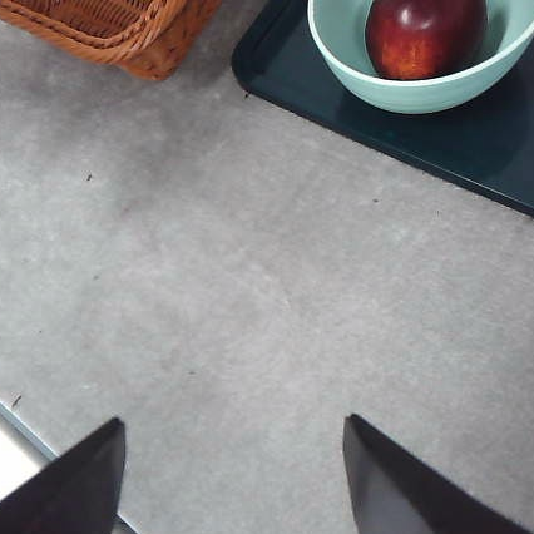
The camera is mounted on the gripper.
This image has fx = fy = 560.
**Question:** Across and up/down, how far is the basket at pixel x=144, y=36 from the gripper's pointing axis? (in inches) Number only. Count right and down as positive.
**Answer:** (-2.0, -3.8)

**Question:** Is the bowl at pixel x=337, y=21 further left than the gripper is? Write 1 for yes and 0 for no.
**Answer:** 0

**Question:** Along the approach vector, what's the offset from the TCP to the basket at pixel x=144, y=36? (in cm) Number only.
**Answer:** 26.7

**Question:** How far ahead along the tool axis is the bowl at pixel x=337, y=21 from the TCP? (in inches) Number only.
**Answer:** 9.9

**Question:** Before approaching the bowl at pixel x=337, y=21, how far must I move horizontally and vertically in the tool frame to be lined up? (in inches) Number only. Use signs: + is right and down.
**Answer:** (2.3, -4.0)

